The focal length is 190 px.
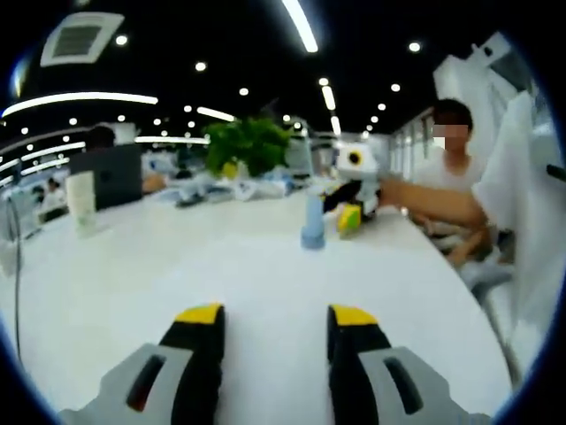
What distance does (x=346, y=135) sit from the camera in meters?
5.385

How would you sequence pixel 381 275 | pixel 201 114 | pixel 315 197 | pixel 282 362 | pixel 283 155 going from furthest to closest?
pixel 201 114 → pixel 283 155 → pixel 315 197 → pixel 381 275 → pixel 282 362

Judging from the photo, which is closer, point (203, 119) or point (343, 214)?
point (343, 214)

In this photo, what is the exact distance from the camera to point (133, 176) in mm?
551

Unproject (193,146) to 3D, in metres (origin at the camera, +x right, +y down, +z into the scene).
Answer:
(-2.696, -2.232, 5.030)

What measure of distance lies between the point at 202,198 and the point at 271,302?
1.513 feet

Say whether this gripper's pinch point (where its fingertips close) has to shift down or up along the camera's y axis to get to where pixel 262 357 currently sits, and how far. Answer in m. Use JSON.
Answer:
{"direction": "down", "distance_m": 0.029}

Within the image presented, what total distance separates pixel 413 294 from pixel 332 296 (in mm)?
77

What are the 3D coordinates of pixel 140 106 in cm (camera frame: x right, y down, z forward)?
(-382.9, -305.8, 332.8)

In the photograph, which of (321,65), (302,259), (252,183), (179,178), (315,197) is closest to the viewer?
(302,259)

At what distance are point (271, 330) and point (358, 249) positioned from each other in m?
0.161

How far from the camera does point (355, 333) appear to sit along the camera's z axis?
6.9cm

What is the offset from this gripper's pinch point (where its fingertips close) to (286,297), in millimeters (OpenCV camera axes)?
(7, 12, 19)

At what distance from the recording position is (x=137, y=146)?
51.7 centimetres

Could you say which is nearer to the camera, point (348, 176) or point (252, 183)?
point (348, 176)

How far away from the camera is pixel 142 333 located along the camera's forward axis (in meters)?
0.086

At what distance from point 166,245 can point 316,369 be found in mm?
239

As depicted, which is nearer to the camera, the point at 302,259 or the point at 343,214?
the point at 302,259

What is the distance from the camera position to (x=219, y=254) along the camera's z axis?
21.2 cm

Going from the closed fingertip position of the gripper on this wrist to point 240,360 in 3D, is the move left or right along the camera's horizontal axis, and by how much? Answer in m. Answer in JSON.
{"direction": "left", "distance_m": 0.020}

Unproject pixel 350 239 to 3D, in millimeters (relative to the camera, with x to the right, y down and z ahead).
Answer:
(99, 29, 254)

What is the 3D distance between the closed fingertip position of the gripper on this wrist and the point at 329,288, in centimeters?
5.3

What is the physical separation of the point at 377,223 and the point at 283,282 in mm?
247

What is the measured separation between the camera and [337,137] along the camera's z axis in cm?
542.4

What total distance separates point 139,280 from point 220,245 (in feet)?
0.381

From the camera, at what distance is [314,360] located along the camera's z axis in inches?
3.29

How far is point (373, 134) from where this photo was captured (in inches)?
205.92
